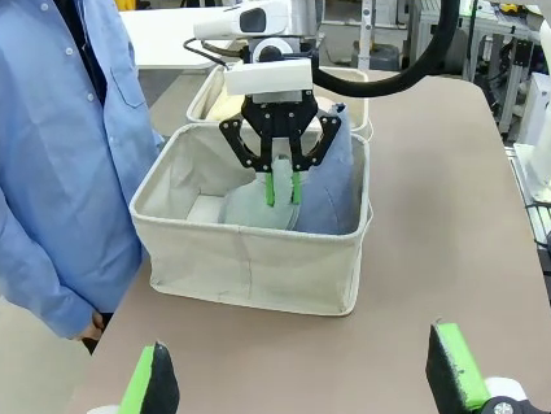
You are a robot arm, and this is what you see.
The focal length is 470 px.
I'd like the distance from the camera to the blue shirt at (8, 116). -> approx. 575 mm
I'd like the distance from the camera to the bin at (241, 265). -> approx. 555 mm
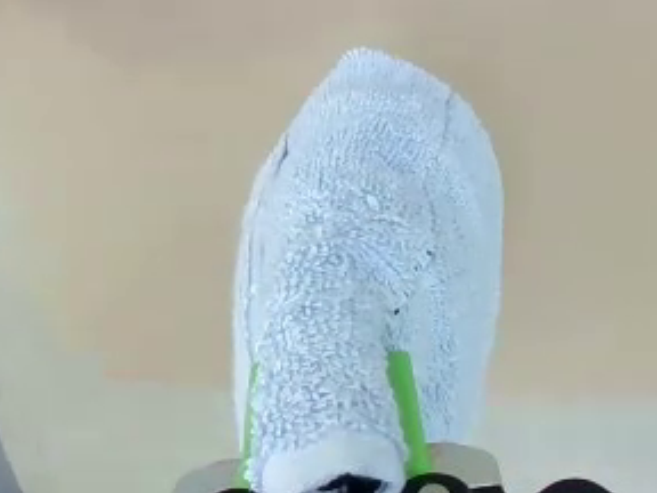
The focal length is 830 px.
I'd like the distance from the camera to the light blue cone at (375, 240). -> approx. 166 mm
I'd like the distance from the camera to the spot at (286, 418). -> approx. 124 mm
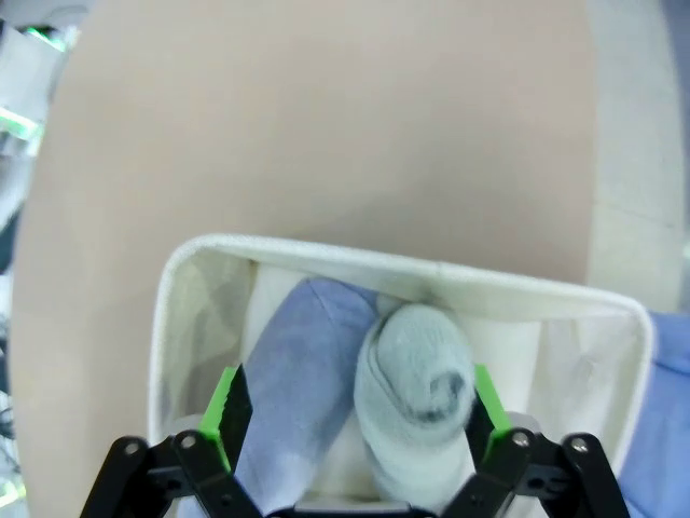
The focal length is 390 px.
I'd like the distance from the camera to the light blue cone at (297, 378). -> approx. 231 mm
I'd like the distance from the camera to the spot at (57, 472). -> approx. 331 mm
